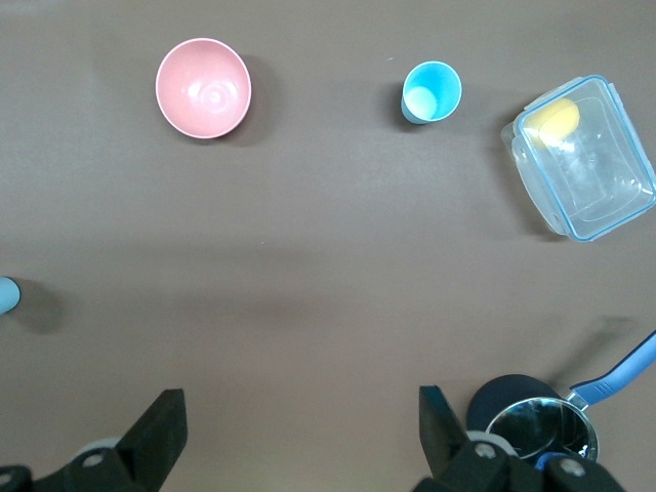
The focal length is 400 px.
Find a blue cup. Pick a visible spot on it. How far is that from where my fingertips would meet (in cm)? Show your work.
Where the fingertips would meet: pixel (304, 392), depth ≈ 16.4 cm
Blue cup: pixel (432, 86), depth ≈ 57.1 cm
Forward = object depth - fingertip depth = 57.1 - 16.4 = 40.7 cm
Right of the fingertips ≈ 15.8 cm
Down from the fingertips ≈ -29.3 cm
Total distance = √(forward² + right² + down²) = √(40.7² + 15.8² + (-29.3)²) = 52.6 cm
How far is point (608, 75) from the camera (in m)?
0.578
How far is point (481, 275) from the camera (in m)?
0.624
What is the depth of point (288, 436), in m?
0.669
